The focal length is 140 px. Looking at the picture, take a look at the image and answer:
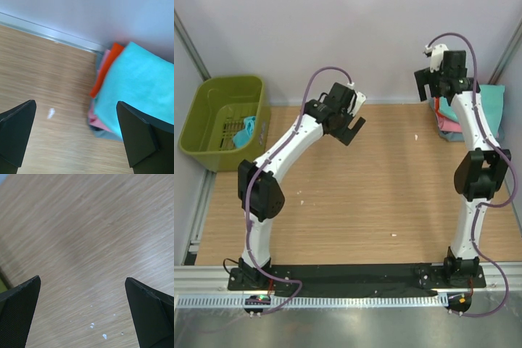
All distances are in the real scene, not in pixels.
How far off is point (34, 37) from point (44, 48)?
0.123 ft

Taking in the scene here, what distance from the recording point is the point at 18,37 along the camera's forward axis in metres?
0.358

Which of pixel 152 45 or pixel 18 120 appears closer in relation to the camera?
pixel 18 120

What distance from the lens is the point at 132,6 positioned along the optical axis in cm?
25.6

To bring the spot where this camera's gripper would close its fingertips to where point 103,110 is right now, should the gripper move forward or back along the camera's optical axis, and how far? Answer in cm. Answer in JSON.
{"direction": "forward", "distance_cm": 12.6}

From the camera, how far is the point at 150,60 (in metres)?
0.329

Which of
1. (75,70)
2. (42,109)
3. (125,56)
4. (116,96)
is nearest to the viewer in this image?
(116,96)

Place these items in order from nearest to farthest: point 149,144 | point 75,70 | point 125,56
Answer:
point 149,144
point 125,56
point 75,70

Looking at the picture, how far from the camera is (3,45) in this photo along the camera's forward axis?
347 mm

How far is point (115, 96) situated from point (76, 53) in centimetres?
17.7

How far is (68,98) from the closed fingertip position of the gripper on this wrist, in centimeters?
23.3

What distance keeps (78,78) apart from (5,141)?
311 millimetres

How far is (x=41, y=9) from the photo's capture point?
0.313 meters

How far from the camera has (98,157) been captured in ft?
1.261

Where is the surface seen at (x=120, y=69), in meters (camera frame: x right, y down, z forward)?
(0.071, -0.038, 0.309)

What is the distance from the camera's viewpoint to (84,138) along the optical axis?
38.0 cm

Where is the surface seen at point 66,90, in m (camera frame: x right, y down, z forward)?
(-0.056, 0.009, 0.378)

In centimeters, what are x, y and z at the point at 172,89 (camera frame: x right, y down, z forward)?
(19.5, 0.6, 33.3)

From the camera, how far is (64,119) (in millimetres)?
370

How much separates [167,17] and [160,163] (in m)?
0.275

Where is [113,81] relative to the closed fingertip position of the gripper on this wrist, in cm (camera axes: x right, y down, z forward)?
(6.8, -2.9, 15.1)

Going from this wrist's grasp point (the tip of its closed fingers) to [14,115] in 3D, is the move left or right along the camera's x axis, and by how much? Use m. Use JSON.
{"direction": "left", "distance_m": 0.039}

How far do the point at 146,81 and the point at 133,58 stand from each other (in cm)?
5.7

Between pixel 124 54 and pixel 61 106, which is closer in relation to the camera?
pixel 124 54

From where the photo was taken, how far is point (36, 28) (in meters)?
0.371

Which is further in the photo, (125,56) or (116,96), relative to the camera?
(125,56)

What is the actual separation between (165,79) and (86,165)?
290mm
